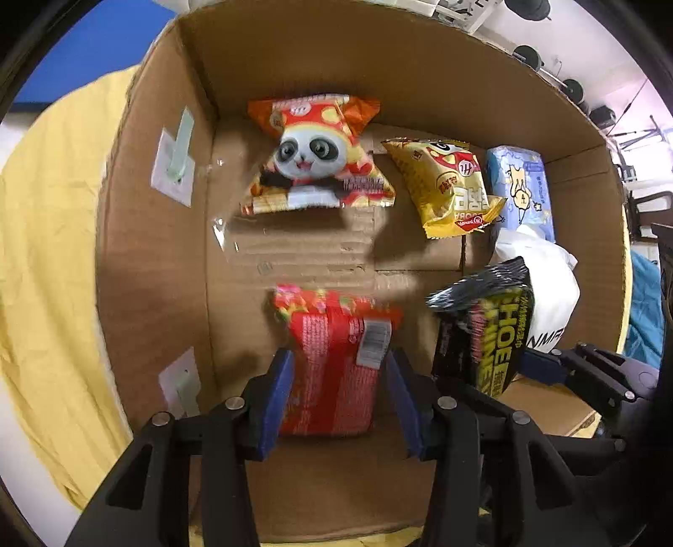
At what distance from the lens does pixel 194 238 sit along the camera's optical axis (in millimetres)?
136

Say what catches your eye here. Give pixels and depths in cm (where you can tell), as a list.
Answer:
- yellow cloth (55,235)
- cardboard box (160,252): 9.8 cm
- blue panel (84,55)
- red packet (336,361): 14.3 cm

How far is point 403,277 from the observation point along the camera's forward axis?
0.599ft

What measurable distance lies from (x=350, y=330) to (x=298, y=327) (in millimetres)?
29

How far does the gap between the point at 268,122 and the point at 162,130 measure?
0.065 meters

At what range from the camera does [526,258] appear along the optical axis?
12.5cm

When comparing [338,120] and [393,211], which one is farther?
[393,211]

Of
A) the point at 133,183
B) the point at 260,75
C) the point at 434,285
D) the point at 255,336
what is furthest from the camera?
the point at 434,285

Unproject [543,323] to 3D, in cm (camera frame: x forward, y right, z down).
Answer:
(12.7, 13.3, 2.5)

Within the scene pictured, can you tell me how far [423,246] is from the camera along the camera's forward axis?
0.184 m

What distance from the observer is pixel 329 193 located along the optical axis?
0.132 meters

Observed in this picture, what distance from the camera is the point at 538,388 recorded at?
192mm

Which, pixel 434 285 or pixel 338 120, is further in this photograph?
pixel 434 285

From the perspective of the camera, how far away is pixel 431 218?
139mm

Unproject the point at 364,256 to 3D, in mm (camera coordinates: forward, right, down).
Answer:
(176, 19, -19)

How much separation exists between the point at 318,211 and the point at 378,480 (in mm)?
175

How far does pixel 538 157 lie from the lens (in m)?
0.157

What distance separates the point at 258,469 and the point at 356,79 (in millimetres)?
248
